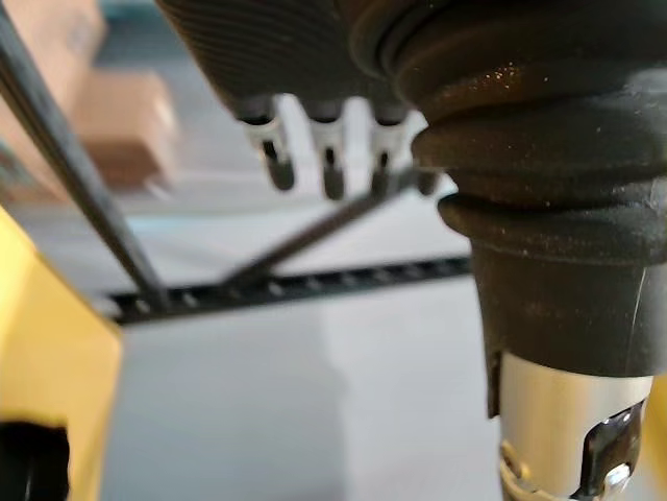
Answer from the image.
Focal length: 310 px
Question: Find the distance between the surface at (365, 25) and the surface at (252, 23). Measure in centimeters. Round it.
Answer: About 3 centimeters.

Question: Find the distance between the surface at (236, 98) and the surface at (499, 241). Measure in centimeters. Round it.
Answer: About 8 centimeters.

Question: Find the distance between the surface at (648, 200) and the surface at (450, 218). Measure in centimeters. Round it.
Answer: About 3 centimeters.

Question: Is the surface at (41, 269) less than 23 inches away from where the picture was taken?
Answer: Yes.

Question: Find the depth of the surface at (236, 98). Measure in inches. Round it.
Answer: About 4 inches.

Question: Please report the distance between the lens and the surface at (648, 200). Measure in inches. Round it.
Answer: About 2 inches.

